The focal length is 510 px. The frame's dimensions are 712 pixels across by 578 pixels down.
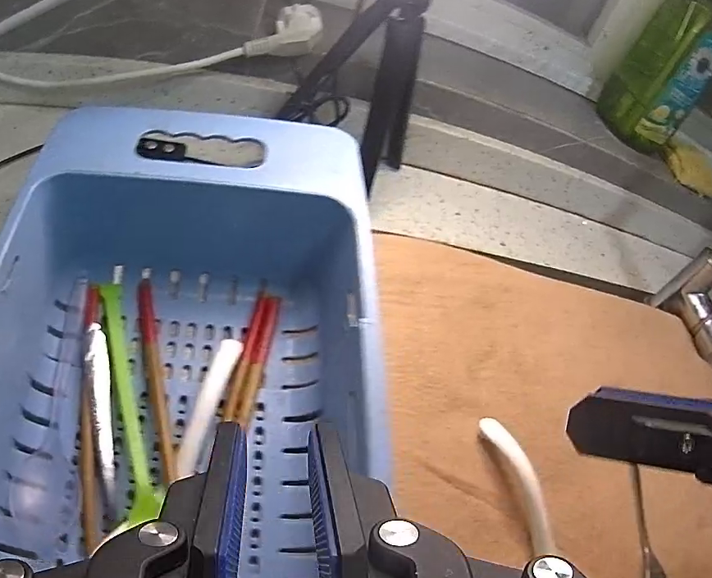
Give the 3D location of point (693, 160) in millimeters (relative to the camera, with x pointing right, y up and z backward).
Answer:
(455, 170, -546)

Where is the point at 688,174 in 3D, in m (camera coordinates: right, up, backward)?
(0.433, 0.147, -0.535)

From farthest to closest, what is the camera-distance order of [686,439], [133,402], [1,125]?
[1,125] > [133,402] > [686,439]

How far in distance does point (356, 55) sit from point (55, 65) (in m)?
0.249

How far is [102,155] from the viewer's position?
0.243 metres

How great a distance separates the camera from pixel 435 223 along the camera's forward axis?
43.3 centimetres

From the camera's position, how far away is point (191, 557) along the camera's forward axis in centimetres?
7.2

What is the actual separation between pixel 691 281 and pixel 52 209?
534 mm

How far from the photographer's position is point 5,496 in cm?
18.1

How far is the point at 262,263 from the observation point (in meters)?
0.294

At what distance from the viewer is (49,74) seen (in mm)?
335

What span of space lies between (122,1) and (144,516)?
35.8cm

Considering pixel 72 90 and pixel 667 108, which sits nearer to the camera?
pixel 72 90

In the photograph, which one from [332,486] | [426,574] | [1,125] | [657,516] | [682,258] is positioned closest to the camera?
[426,574]

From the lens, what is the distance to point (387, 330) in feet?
0.947

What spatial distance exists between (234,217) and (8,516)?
19.6 cm

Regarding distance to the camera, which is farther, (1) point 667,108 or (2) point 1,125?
(1) point 667,108

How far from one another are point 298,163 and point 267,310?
87 mm

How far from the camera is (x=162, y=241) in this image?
0.273 meters

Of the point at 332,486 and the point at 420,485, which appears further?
the point at 420,485

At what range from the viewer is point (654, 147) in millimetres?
517

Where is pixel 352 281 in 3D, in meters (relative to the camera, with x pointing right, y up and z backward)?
(-0.002, 0.004, -0.248)

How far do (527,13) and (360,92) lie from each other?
0.253 metres
